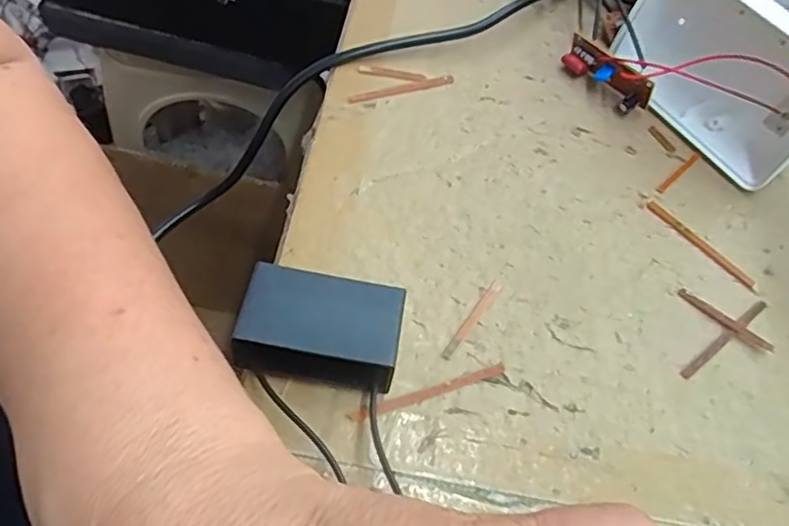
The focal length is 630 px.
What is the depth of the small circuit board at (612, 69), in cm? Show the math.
Opposite edges: (569, 49), (648, 104)
True size ≈ 4.2 cm
Size in pixels = √((648 − 569)² + (104 − 49)²) = 96 px
Distance = focal length × true size ÷ size in pixels = 630 × 4.2 ÷ 96 = 27.6 cm
